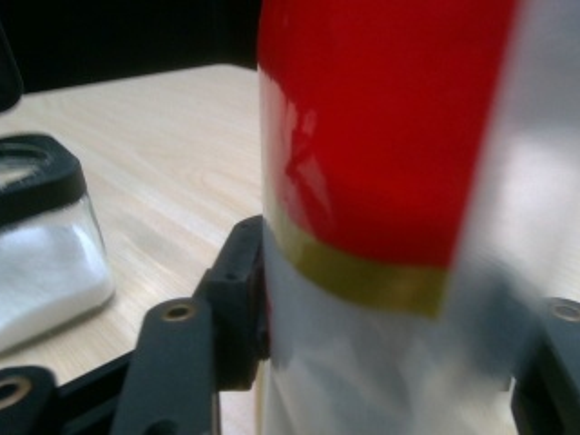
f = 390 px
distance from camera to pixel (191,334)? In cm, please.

6.5 centimeters

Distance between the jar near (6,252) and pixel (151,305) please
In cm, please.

7.8 centimeters

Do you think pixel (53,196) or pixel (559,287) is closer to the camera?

Pixel (53,196)

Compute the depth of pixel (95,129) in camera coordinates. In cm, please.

46.0 centimeters

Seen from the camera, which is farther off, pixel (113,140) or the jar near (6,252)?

Pixel (113,140)

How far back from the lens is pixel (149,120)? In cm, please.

48.6 centimeters

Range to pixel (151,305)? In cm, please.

23.0 centimeters

